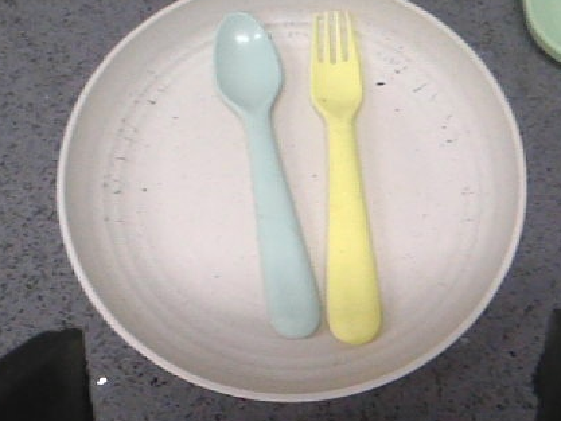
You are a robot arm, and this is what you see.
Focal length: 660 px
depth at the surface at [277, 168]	31 cm.
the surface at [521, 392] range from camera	27 cm.
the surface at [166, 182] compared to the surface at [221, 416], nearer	The surface at [221, 416].
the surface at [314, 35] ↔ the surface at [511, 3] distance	11 cm.
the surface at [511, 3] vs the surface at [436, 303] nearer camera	The surface at [436, 303].
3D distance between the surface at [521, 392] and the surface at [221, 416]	12 cm.
